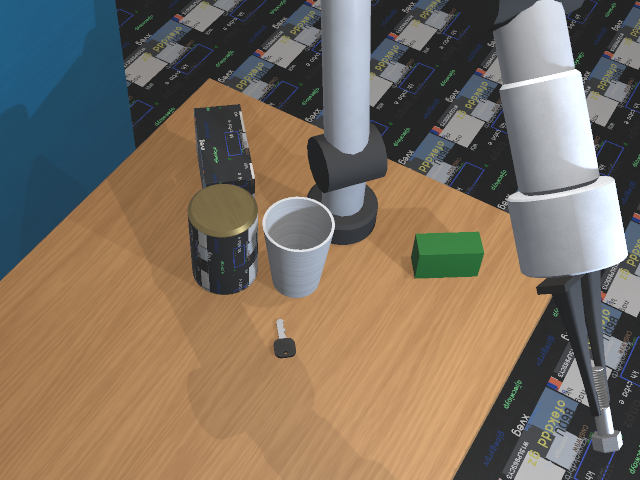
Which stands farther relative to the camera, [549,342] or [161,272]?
[549,342]

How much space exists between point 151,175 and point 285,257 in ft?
0.86

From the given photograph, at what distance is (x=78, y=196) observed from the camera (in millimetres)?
1450

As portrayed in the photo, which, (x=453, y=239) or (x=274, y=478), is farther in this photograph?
(x=453, y=239)

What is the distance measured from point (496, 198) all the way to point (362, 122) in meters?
1.04

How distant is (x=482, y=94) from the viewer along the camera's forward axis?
2.22 m

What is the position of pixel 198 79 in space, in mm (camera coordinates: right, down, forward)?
(-277, -366, 2199)

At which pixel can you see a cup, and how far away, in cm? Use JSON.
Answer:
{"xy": [297, 233], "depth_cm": 107.9}

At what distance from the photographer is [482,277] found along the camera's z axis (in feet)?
3.65

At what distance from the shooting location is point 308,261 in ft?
3.34

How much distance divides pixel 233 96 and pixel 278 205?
296mm

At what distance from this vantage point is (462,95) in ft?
7.25

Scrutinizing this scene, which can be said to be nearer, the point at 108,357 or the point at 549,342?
the point at 108,357

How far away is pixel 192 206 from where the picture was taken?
1012 millimetres

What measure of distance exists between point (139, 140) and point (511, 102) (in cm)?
150.7

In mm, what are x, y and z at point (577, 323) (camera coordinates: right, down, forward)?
(177, 57, 662)

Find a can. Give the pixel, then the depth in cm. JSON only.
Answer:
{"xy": [223, 238], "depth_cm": 99.5}

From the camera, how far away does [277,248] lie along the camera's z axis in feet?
3.29

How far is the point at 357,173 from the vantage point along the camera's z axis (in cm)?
105.1
